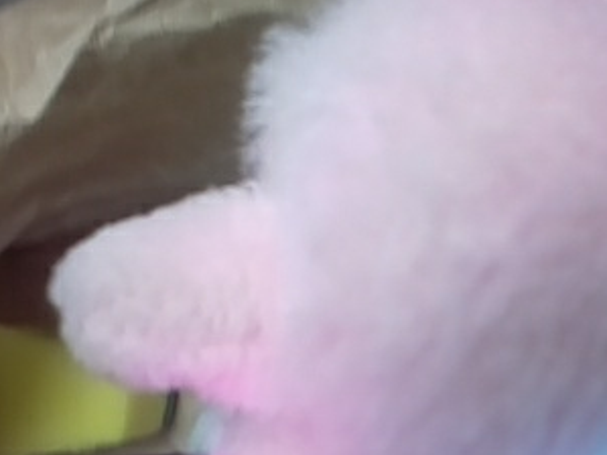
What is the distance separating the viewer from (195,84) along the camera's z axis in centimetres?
17.8

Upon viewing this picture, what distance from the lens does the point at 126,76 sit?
0.423 feet

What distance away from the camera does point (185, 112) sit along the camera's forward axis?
7.44 inches

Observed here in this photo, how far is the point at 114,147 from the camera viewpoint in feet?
0.651

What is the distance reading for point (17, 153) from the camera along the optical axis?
0.433 ft

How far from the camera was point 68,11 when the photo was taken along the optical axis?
122 millimetres

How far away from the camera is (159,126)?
192 mm

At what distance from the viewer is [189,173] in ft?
0.690

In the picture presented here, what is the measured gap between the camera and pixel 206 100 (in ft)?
0.614
